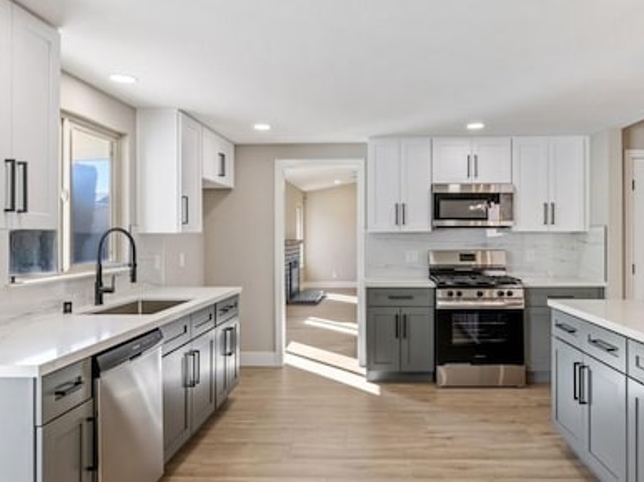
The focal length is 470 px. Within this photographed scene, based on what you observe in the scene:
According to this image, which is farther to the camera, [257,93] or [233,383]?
[233,383]

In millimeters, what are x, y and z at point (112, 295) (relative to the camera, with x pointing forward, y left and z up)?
(3357, 1405, -359)

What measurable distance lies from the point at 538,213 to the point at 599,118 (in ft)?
3.54

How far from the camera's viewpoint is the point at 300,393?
418 centimetres

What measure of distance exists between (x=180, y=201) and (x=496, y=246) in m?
3.12

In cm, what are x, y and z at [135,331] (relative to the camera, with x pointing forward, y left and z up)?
(235, 87, -42)

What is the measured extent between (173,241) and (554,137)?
371 centimetres

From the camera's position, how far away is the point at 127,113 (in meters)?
3.56

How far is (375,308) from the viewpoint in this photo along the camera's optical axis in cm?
442

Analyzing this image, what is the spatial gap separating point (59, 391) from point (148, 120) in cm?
240

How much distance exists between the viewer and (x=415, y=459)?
2.90 metres

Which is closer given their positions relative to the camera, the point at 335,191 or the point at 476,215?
the point at 476,215

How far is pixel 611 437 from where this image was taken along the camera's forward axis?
7.32 ft

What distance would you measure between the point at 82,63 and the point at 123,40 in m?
0.53

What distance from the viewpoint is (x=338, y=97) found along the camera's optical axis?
3229 mm

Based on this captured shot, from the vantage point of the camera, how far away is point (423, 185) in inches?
182

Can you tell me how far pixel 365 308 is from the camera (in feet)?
14.7

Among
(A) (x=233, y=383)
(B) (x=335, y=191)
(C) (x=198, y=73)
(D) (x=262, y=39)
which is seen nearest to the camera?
(D) (x=262, y=39)

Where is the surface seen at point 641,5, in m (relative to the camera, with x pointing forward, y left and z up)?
(1.80, -1.32, 0.97)

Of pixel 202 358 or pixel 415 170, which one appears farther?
pixel 415 170

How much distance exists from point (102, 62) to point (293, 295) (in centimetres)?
767

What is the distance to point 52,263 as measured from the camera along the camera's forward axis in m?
2.91

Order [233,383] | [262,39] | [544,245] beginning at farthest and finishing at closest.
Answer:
[544,245], [233,383], [262,39]
